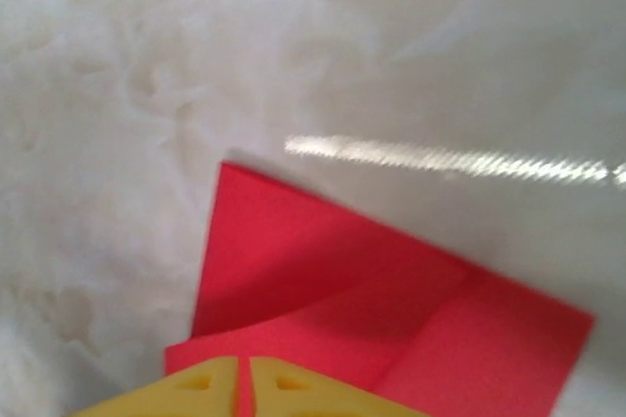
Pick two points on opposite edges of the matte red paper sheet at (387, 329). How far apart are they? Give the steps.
Real span ≈ 9.6 cm
Edge pixels: (204, 269), (560, 386)
Apparent span = √((560 - 204)² + (386 - 269)²) = 375 px
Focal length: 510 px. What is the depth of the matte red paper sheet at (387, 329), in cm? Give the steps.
Depth = focal length × real span / apparent span = 510 × 9.6 / 375 = 13.1 cm
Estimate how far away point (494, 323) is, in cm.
10.4
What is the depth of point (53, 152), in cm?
20.9
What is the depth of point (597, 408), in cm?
9.4
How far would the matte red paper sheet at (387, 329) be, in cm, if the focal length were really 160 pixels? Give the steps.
Depth = focal length × real span / apparent span = 160 × 9.6 / 375 = 4.1 cm
